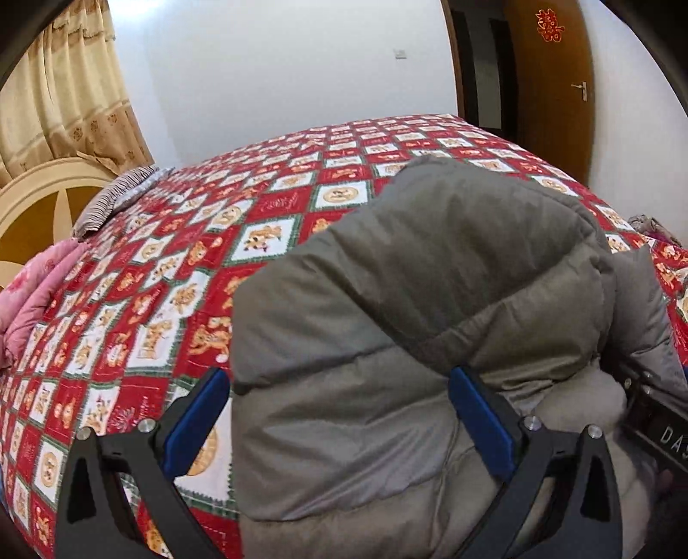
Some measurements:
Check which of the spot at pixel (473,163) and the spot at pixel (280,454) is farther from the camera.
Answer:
the spot at pixel (473,163)
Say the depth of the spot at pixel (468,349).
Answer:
around 9.8 cm
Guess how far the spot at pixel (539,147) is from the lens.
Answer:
around 154.6 cm
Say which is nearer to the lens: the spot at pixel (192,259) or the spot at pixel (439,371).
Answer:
the spot at pixel (439,371)
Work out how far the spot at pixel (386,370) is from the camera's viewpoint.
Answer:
around 9.3 cm
